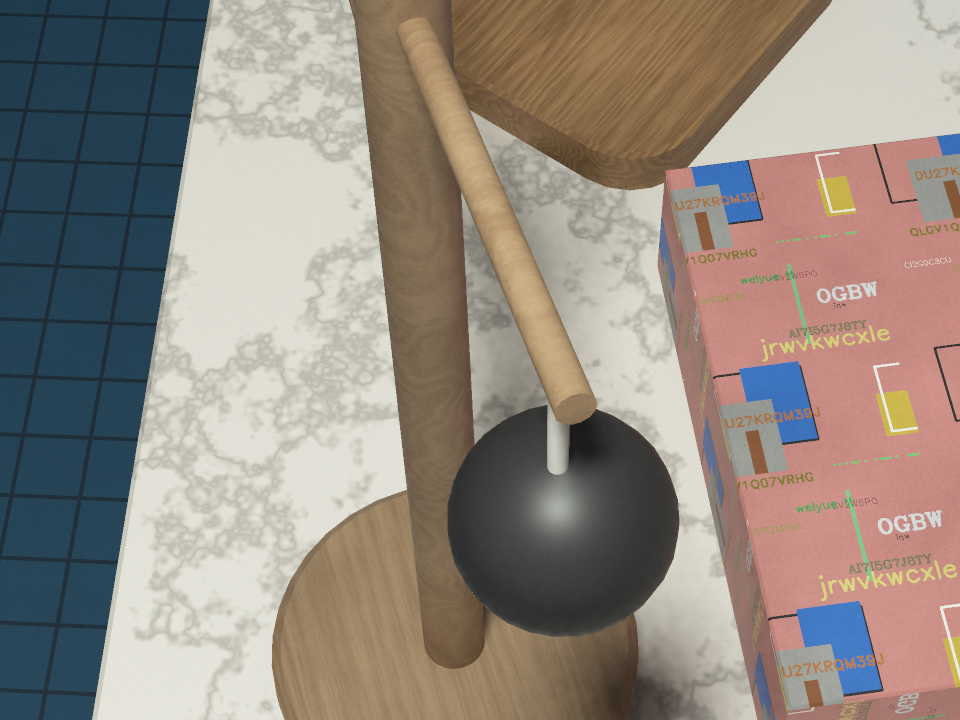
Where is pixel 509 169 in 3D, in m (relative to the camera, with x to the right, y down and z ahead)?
(0.010, -0.065, 0.730)

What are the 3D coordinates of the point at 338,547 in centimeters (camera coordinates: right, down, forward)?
(-4.2, 5.6, 64.0)

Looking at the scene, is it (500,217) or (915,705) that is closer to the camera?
(500,217)

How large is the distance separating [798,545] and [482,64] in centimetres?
23.9

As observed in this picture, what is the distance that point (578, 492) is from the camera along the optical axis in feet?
1.14

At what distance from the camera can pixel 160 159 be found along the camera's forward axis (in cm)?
153.3

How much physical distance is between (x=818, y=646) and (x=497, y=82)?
25.8 centimetres

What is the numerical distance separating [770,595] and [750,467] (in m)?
0.04

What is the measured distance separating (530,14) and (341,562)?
0.755 ft

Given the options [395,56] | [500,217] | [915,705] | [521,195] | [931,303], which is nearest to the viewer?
[500,217]

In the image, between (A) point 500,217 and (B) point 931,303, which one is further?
(B) point 931,303

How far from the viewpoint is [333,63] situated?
2.481ft

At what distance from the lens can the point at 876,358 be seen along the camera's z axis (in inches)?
24.54

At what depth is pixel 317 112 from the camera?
2.443ft

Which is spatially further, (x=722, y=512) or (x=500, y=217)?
(x=722, y=512)

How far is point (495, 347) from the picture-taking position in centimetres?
69.2

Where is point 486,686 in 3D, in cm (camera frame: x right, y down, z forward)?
(0.2, 9.4, 61.5)

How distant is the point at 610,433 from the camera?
1.166 feet

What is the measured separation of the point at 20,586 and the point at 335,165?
0.70 meters

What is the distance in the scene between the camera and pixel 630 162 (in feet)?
2.33

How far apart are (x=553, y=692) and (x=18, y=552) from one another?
32.30 inches

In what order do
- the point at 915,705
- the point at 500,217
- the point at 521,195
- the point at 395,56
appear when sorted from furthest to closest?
1. the point at 521,195
2. the point at 915,705
3. the point at 395,56
4. the point at 500,217

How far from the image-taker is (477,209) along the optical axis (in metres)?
0.34
